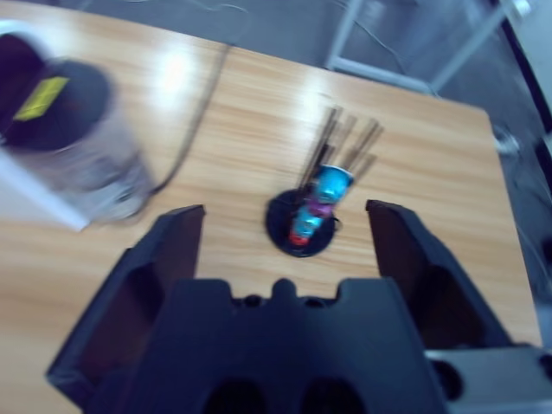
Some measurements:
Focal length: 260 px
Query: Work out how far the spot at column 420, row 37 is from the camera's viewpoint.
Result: From the viewpoint of this photo, the spot at column 420, row 37 is 83.5 inches away.
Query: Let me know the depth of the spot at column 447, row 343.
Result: The estimated depth of the spot at column 447, row 343 from the camera is 2.7 inches.
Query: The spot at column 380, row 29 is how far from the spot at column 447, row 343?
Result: The spot at column 380, row 29 lies at a distance from the spot at column 447, row 343 of about 103.0 inches.
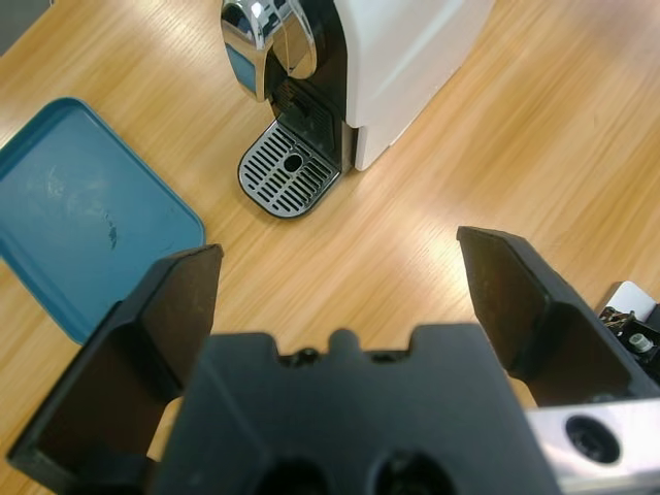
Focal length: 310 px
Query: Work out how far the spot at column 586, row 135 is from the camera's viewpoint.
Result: From the viewpoint of this photo, the spot at column 586, row 135 is 12.8 inches away.
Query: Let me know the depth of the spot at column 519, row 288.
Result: The estimated depth of the spot at column 519, row 288 from the camera is 3.3 inches.
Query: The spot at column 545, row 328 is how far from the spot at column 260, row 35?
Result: The spot at column 545, row 328 lies at a distance from the spot at column 260, row 35 of about 6.5 inches.
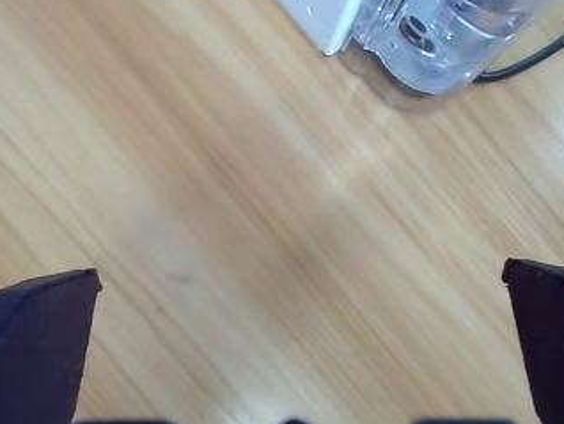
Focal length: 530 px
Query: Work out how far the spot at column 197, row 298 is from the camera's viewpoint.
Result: From the viewpoint of this photo, the spot at column 197, row 298 is 11.2 inches away.
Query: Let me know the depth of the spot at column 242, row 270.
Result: The estimated depth of the spot at column 242, row 270 from the camera is 11.6 inches.
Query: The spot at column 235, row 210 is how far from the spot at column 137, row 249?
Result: The spot at column 235, row 210 lies at a distance from the spot at column 137, row 249 of about 2.3 inches.
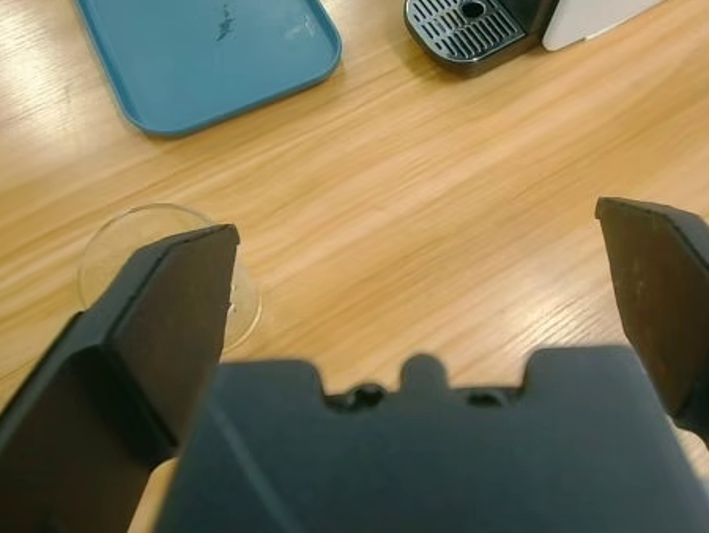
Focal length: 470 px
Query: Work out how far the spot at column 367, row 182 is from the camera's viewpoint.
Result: From the viewpoint of this photo, the spot at column 367, row 182 is 13.7 inches away.
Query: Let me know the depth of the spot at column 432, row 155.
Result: The estimated depth of the spot at column 432, row 155 from the camera is 13.9 inches.
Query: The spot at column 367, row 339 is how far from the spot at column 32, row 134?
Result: The spot at column 367, row 339 lies at a distance from the spot at column 32, row 134 of about 11.3 inches.
